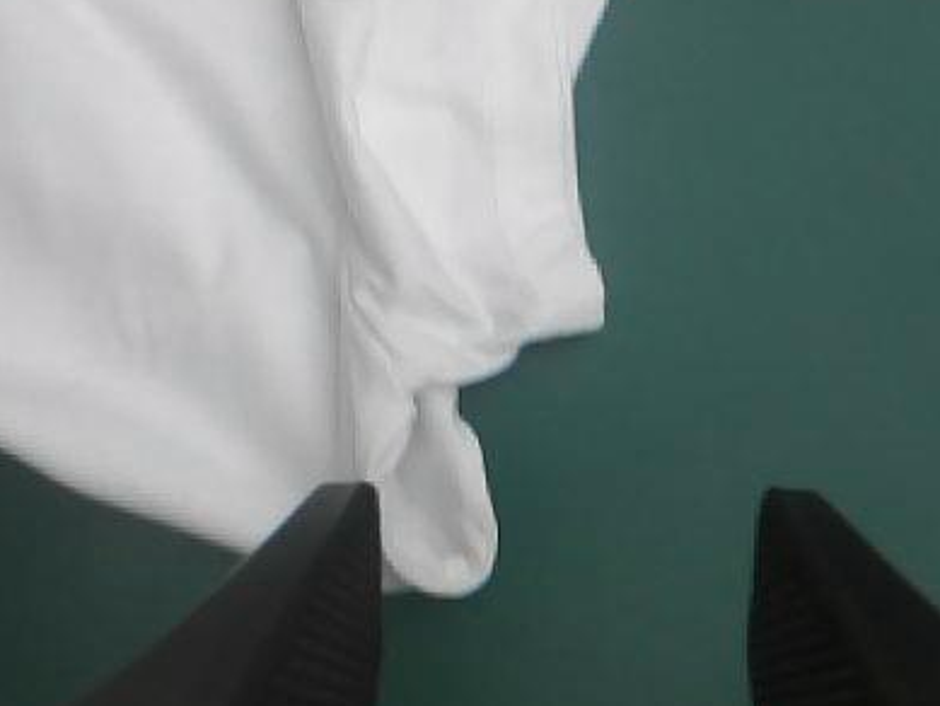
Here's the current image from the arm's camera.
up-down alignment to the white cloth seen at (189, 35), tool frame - 0.013 m up
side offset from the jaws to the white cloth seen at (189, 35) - 0.104 m left
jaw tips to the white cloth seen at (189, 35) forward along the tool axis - 0.231 m
